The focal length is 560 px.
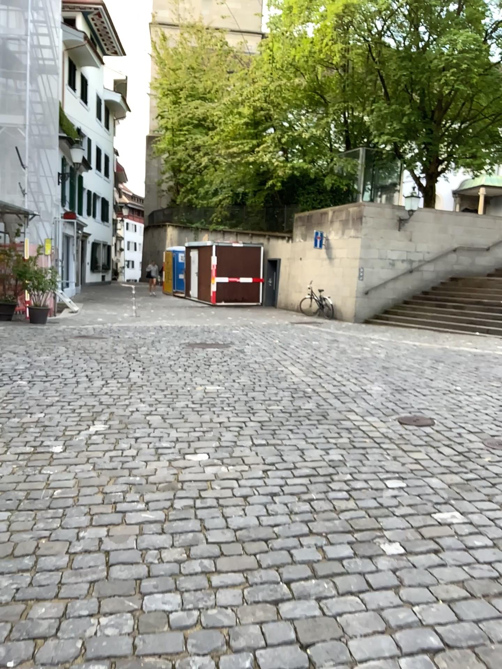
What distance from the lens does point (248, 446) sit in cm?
407

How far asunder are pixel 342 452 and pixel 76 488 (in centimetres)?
182

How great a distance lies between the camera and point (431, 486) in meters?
3.37

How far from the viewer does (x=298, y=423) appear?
4.71 metres

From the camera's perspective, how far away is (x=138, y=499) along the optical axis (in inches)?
123

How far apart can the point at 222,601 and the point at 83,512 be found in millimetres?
1074

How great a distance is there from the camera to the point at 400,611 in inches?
84.6

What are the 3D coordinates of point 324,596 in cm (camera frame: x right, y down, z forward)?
(29, 105, 224)

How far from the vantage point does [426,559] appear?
8.28ft

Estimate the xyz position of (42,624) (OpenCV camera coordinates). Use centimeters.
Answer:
(-77, 107, 205)

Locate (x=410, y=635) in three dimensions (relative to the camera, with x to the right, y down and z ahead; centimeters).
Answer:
(57, 109, 202)

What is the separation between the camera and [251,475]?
3.51m

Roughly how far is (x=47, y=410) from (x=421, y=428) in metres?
3.17

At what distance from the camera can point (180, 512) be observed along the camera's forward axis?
2975 mm

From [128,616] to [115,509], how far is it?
926mm

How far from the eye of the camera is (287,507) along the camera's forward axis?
10.0 ft
